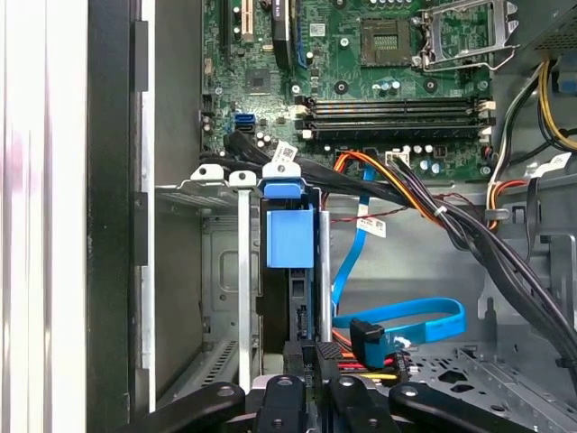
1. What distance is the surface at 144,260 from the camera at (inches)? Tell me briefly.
Close to 6.0 inches.
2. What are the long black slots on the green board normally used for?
They hold memory modules.
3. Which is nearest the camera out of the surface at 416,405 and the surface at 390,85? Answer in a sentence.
Pretty sure it's the surface at 416,405.
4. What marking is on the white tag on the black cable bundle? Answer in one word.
Barcode
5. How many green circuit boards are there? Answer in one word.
One
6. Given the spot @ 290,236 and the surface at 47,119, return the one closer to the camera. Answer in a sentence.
It looks like the spot @ 290,236 is nearer.
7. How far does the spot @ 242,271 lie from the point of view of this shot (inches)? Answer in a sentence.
Its depth is about 6.5 inches.
